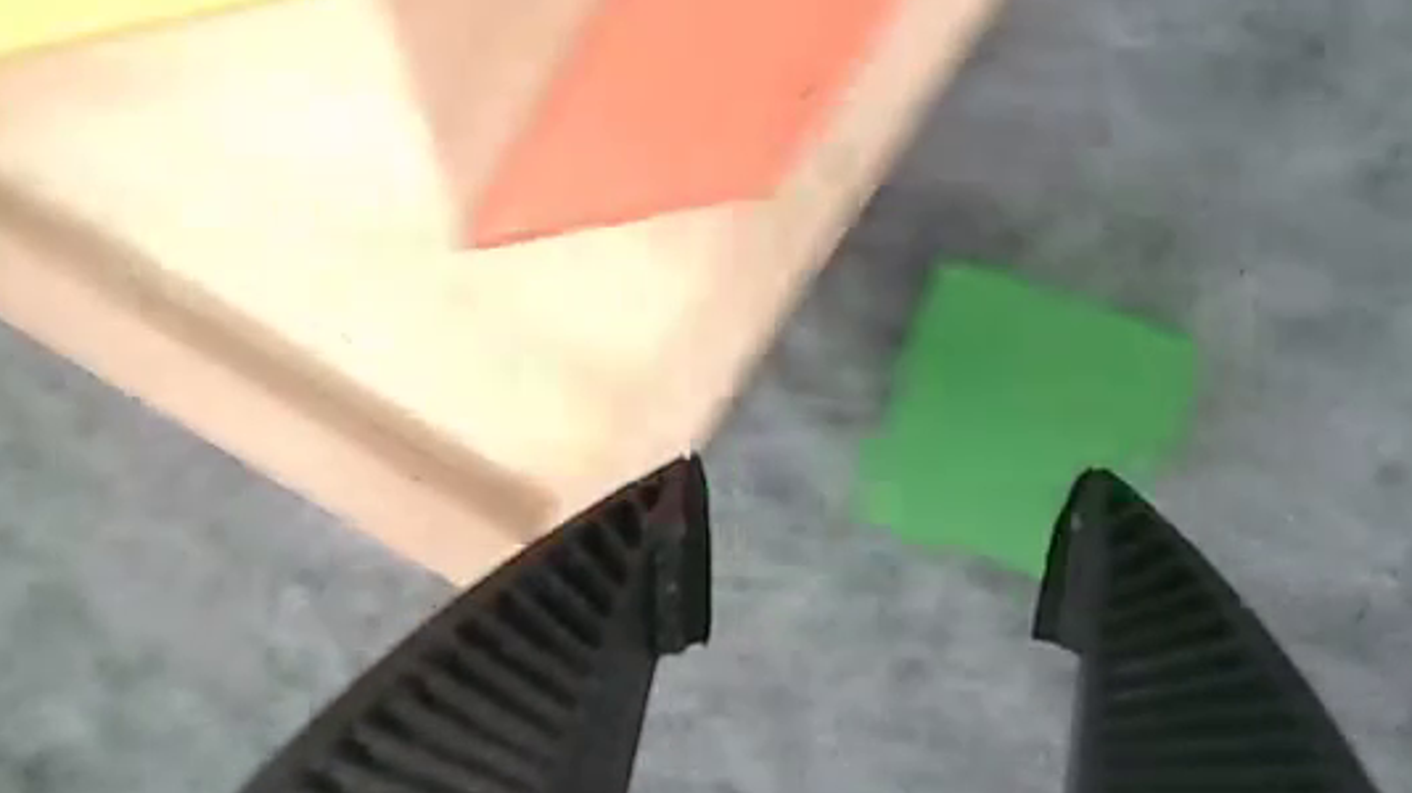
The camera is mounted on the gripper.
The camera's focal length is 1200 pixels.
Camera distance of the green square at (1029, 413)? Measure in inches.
6.0 in
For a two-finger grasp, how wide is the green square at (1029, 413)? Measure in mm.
35 mm
